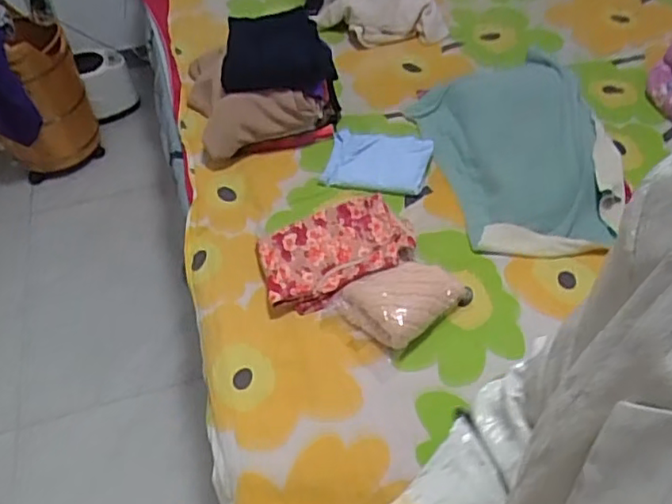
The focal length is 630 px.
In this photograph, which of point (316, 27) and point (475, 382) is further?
point (316, 27)

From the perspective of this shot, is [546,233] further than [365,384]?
Yes

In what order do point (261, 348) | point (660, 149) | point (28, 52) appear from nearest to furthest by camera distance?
point (261, 348) < point (660, 149) < point (28, 52)

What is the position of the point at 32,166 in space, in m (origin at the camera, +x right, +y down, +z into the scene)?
(-1.184, -0.335, 2.515)

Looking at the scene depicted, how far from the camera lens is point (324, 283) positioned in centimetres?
120.0

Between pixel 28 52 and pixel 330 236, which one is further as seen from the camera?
pixel 28 52

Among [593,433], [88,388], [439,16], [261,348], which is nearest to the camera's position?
[593,433]

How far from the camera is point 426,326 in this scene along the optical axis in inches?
42.61

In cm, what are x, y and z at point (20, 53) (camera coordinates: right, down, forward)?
(-109.0, -68.6, 223.1)

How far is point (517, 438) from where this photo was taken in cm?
41.7

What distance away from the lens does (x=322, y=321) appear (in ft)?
3.813

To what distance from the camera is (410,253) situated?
3.933ft

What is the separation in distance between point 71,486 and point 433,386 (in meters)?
1.052

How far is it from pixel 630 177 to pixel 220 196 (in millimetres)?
899

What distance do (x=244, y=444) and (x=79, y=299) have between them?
1.088m

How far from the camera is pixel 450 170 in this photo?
1324 millimetres

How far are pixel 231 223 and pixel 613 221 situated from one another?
77.9 centimetres

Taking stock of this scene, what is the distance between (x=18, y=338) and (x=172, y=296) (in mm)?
446

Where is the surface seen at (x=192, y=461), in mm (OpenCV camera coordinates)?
(-361, 527, 1606)

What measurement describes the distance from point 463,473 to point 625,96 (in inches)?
51.33

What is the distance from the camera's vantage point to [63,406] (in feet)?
5.698

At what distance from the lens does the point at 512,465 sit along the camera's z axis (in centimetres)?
41.1

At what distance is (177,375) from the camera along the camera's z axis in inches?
71.52
